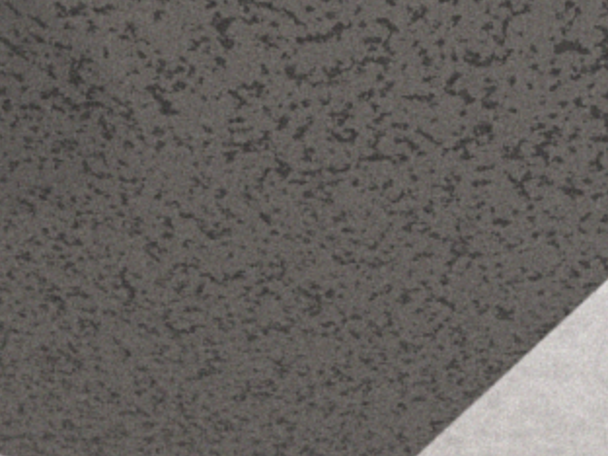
**Which of the spot at (287,57) and the spot at (248,230) is at the front, depth-wise? Answer in a sentence.**
Between the spot at (287,57) and the spot at (248,230), the one that comes first in depth is the spot at (287,57).

**Please report the distance between the lens and the spot at (295,345). Use meters. No need to be exact. Answer in a sentence.**
The z-distance from the camera to the spot at (295,345) is 0.62 meters.

**Please tell me the depth of the spot at (123,279) as seen from the camera. Use meters. No need to be exact. Answer in a sentence.**
The estimated depth of the spot at (123,279) from the camera is 0.59 meters.

**Estimate the real-world distance between the spot at (123,279) and the spot at (287,57). Use meters. No need to be exact. Answer in a sentence.**
As the crow flies, the spot at (123,279) to the spot at (287,57) is 0.21 meters.

